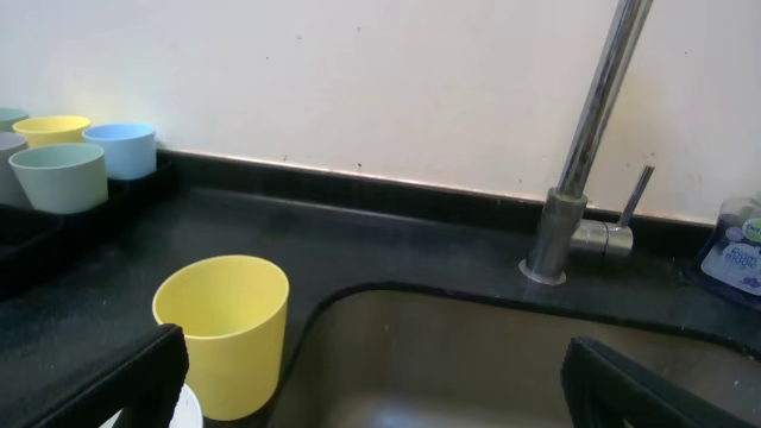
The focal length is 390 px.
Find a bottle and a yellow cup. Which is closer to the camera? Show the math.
Bottle: at (725, 269), depth: about 40.2 cm
Yellow cup: at (222, 296), depth: about 26.5 cm
Compare the depths: 26.5 < 40.2
Closer to the camera: yellow cup
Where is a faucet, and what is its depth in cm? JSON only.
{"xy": [566, 232], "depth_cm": 37.7}
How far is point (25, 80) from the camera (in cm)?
51.4
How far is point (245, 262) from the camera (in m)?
0.26
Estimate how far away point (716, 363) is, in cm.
33.7
